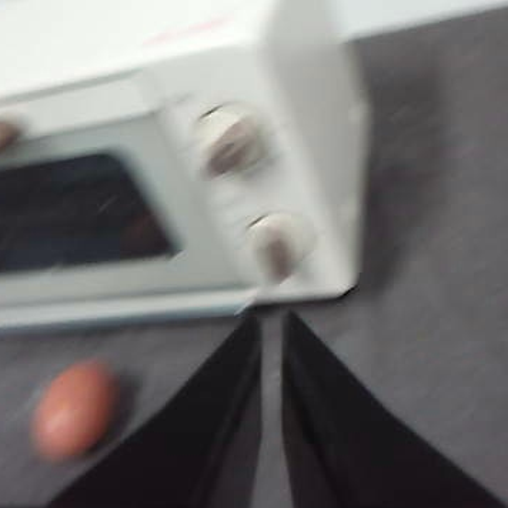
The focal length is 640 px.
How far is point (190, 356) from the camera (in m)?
0.43
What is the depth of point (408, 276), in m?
0.42
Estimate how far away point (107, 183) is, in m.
0.37
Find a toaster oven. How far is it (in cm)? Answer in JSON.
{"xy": [131, 141], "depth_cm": 34.7}
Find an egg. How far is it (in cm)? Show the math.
Pixel: (74, 413)
Edges: (45, 394), (105, 429)
Size in pixels = sqrt((105 - 45)^2 + (429 - 394)^2) = 69 px
True size: about 4.2 cm
Distance from the camera = focal length * true size / size in pixels = 640 * 4.2 / 69 = 39.0 cm
